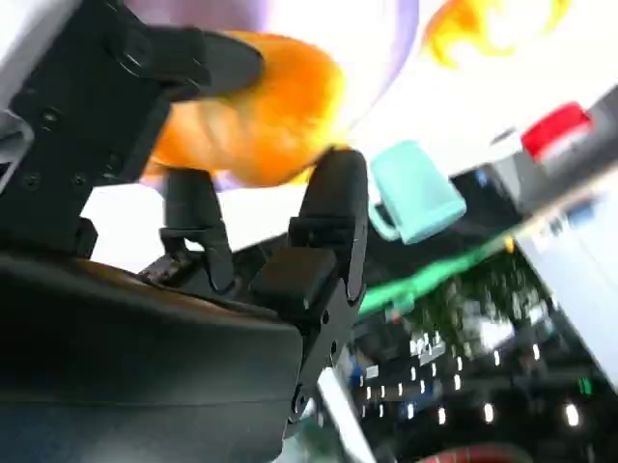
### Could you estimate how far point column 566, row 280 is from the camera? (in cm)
~227.2 cm

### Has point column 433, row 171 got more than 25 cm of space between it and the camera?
yep

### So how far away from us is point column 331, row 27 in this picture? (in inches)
~8.2 in

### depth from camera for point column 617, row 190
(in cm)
~176.8 cm

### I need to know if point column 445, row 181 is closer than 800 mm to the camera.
yep

